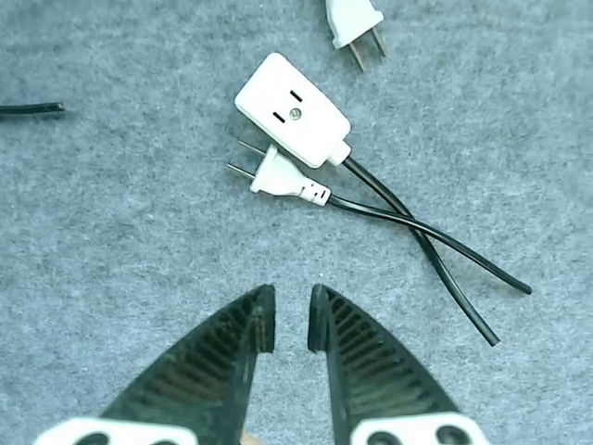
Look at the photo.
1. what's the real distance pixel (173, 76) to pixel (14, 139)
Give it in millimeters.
~82 millimeters
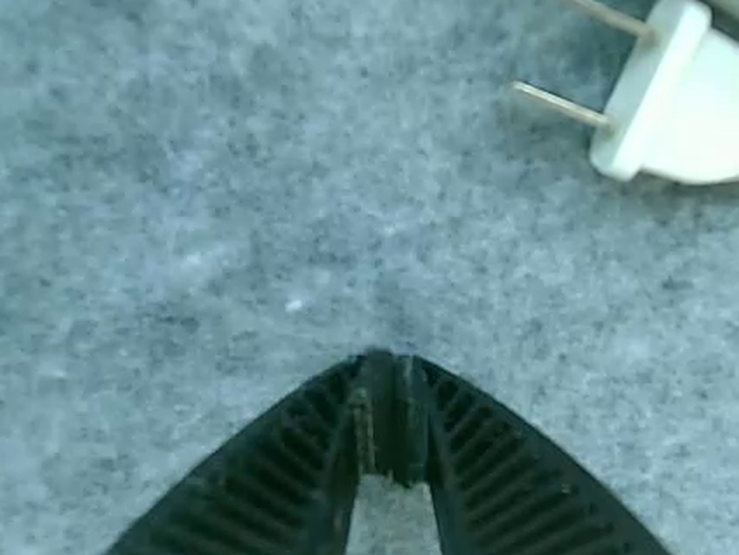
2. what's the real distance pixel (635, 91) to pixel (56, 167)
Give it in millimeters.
~81 millimeters
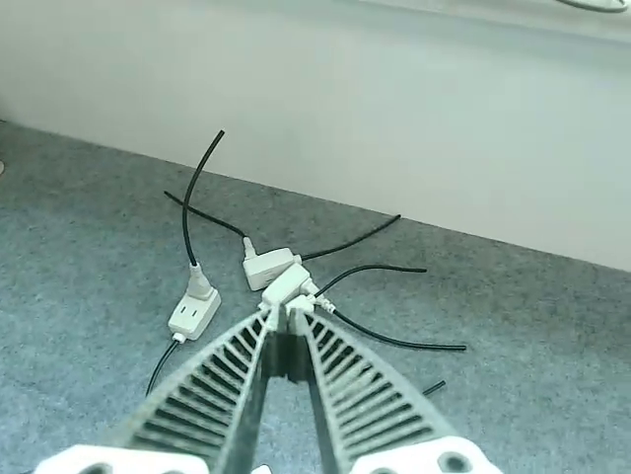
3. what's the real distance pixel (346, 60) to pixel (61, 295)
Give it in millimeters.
~357 millimeters
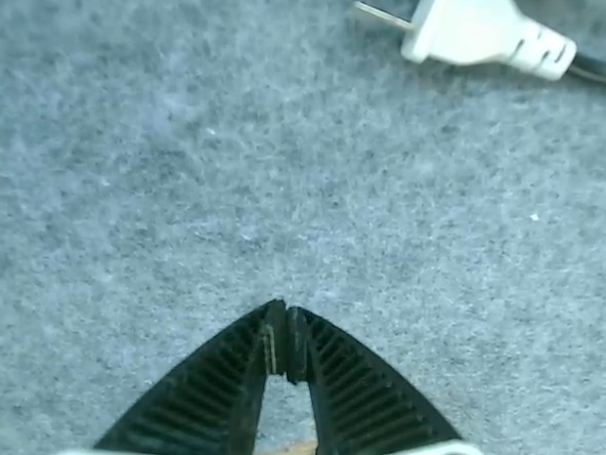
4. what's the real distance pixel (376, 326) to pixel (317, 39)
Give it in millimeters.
~90 millimeters
